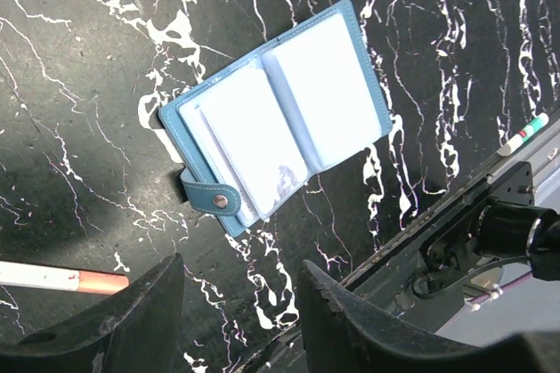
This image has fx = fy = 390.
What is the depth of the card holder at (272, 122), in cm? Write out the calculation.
Actual size ≈ 9.8 cm
Edges: (243, 58), (313, 173)
Size in pixels = √((313 − 243)² + (173 − 58)²) = 135 px
Depth = focal length × actual size ÷ size in pixels = 390 × 9.8 ÷ 135 = 28.3 cm
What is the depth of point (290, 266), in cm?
31.7
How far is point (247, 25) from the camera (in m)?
0.26
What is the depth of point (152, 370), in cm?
10.0
